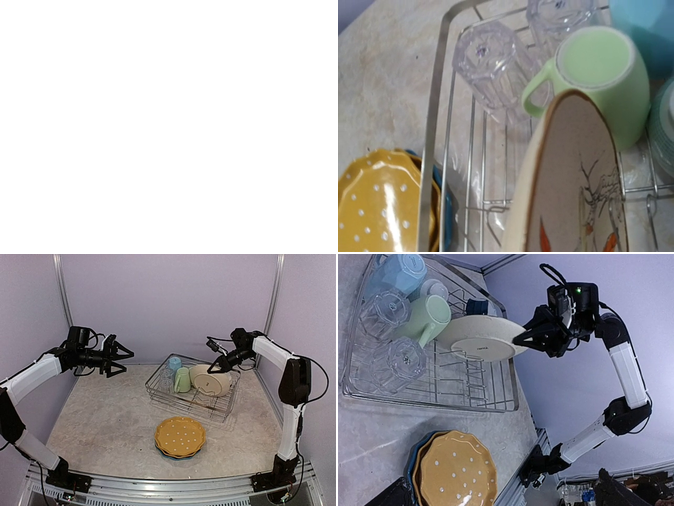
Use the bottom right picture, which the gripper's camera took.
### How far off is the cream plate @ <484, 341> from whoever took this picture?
Around 38.6 cm.

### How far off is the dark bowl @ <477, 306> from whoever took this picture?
Around 49.0 cm.

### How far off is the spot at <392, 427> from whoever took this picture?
Around 33.9 cm.

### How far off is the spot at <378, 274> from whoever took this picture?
Around 26.5 cm.

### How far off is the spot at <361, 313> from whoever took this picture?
Around 25.7 cm.

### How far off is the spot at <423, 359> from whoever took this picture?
Around 29.7 cm.

